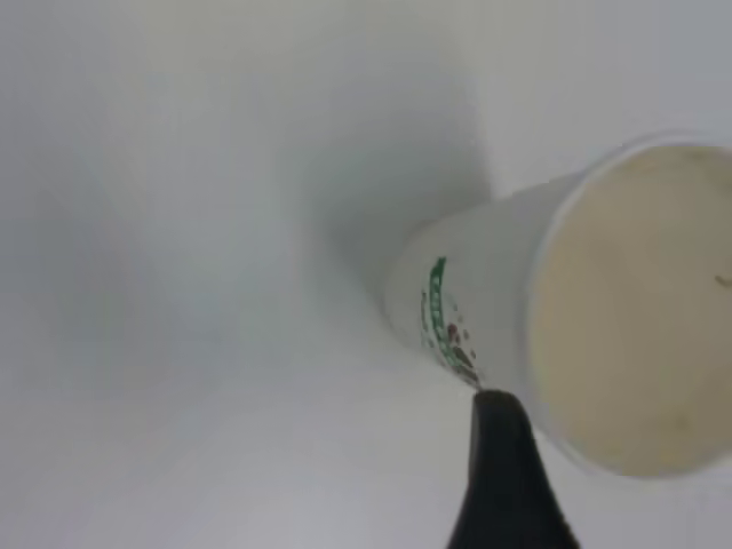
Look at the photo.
Tell me how far into the scene the point at (33, 313) sits, measured from the camera. In meters, please.
=> Roughly 0.236 m
Could you estimate how far the point at (20, 243) is from the camera (meters)?
=> Roughly 0.233 m
Say the depth of the point at (305, 368). In meters, please.
=> Roughly 0.270 m
i need the depth for the point at (445, 150)
In meters, please.
=> Roughly 0.288 m
Can you measure the point at (408, 378) to the point at (432, 434) (meters)?
=> Roughly 0.026 m
Let me know the depth of the point at (432, 434). In meters, please.
=> Roughly 0.290 m
Range to the point at (303, 502) (meters)?
=> Roughly 0.272 m
Camera distance of the point at (408, 378) (meters)?
=> Roughly 0.285 m
